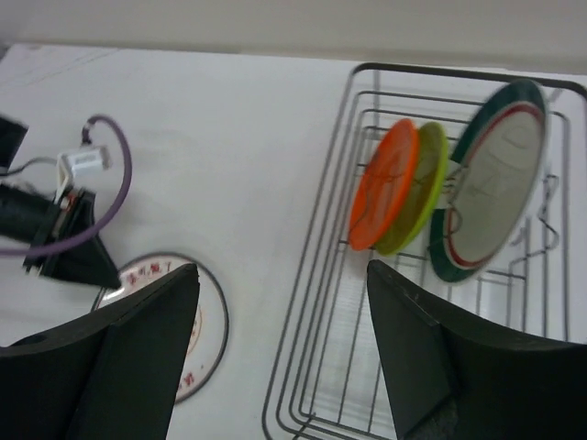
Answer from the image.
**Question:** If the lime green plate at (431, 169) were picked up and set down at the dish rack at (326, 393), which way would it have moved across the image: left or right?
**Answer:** Left

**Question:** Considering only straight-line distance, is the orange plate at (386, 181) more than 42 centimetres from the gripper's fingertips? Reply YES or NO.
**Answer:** NO

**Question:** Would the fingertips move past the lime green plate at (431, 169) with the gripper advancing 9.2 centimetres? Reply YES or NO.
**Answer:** NO

